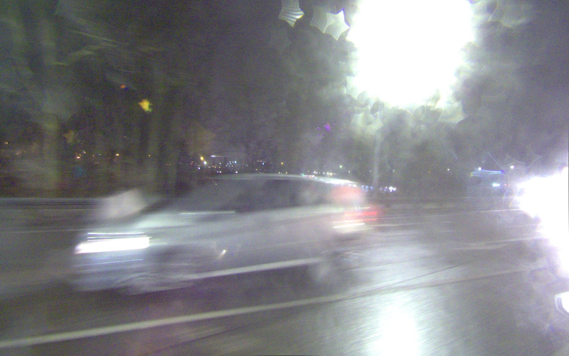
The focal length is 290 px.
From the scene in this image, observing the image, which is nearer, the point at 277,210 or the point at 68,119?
the point at 277,210

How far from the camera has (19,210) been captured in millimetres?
8601

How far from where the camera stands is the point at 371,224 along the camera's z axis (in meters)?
5.11

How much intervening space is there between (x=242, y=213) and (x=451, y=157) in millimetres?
26139

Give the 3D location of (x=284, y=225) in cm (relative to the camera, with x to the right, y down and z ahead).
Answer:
(-4, 66, 441)

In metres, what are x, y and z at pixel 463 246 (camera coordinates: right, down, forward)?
(4.19, 1.52, 6.91)

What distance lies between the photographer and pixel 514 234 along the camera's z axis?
8.77 metres

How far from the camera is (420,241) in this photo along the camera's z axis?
7665 millimetres

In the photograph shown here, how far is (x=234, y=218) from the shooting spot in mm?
4124

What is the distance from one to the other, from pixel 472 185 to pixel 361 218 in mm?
22142

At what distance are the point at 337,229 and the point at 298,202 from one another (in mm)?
794

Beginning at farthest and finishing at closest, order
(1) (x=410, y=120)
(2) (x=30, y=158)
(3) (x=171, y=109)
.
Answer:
(1) (x=410, y=120) → (3) (x=171, y=109) → (2) (x=30, y=158)

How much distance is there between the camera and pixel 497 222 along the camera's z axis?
11.4 meters

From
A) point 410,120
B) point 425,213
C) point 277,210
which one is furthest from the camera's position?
point 410,120

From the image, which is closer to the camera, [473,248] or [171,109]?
[473,248]

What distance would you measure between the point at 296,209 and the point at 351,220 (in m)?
1.05

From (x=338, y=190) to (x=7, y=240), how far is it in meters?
7.53

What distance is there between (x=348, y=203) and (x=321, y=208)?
560mm

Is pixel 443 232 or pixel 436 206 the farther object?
pixel 436 206

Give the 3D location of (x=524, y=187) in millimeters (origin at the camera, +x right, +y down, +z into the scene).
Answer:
(22759, 719, 27914)

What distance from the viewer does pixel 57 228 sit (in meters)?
8.20

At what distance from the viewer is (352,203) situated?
5011mm

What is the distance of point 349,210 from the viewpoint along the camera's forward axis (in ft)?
16.1
